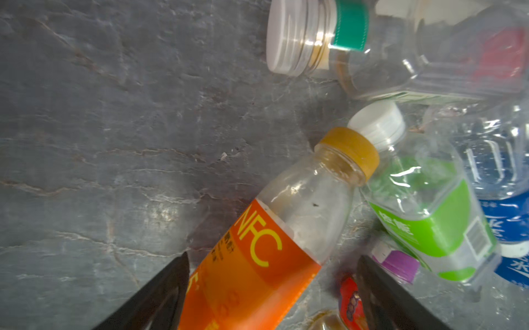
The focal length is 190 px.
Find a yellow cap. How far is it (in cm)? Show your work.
Location: (342, 138)
Opposite edges: (329, 130), (376, 167)
Span in the image = sqrt((376 - 329)^2 + (167 - 130)^2) = 60 px
Physical span: about 3.8 cm
Distance from the camera = focal length * physical span / span in the image = 190 * 3.8 / 60 = 12.0 cm
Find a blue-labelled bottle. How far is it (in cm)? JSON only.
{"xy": [485, 129], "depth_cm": 13.8}
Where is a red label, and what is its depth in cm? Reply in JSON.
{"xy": [252, 277], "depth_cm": 9.7}
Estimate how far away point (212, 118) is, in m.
0.13
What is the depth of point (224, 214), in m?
0.14
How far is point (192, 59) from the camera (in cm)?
12.2
